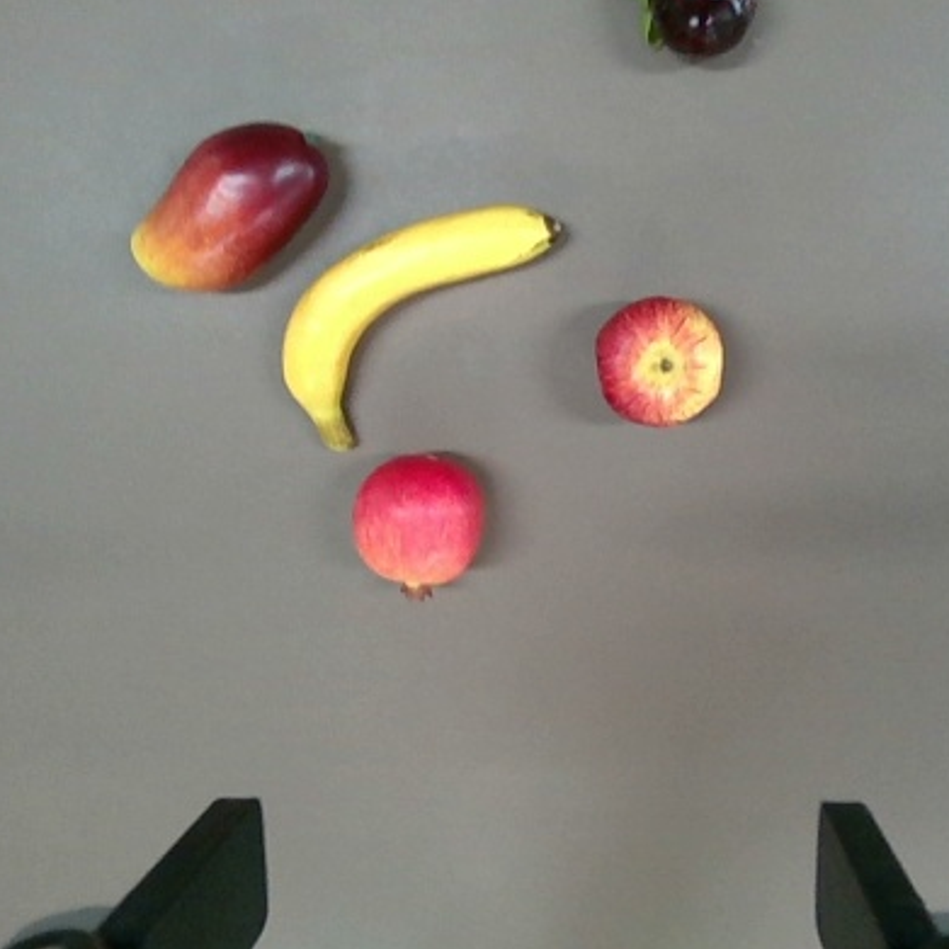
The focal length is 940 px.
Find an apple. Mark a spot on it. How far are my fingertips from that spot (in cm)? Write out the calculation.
Where the fingertips would meet: at (540, 851), depth ≈ 16.4 cm
Apple: at (658, 345), depth ≈ 51.6 cm
Ahead = object depth - fingertip depth = 51.6 - 16.4 = 35.2 cm
Right of the fingertips ≈ 4.3 cm
Down from the fingertips ≈ -14.4 cm
Total distance = √(ahead² + right² + down²) = √(35.2² + 4.3² + (-14.4)²) = 38.3 cm
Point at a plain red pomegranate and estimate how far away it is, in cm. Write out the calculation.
Location: (416, 503)
Opposite edges: (371, 567), (467, 471)
Apparent size = √((467 - 371)² + (567 - 471)²) = 136 px
True size ≈ 7.9 cm
Distance from the camera = focal length × true size / apparent size = 940 × 7.9 / 136 = 54.6 cm
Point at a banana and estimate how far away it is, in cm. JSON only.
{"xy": [438, 253], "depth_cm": 53.2}
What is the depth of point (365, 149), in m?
0.551
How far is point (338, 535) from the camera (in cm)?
60.8
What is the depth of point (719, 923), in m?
0.676
